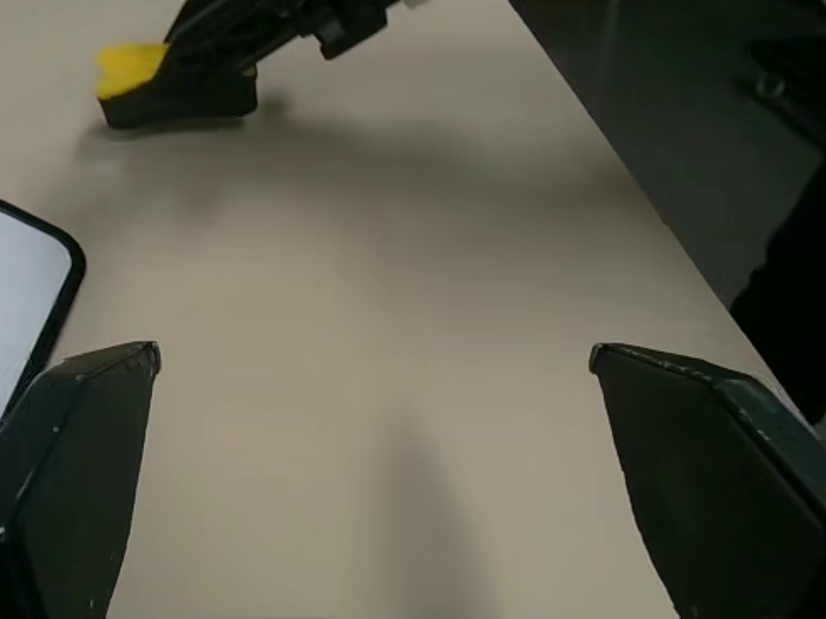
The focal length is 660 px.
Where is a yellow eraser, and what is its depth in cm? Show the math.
Location: (129, 64)
Edge pixels: (131, 44), (131, 89)
Size in the image = 89 - 44 = 45 px
True size: about 1.9 cm
Depth = focal length * true size / size in the image = 660 * 1.9 / 45 = 27.9 cm
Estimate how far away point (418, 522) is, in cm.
15.1
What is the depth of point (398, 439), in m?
0.170
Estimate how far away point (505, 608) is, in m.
0.135
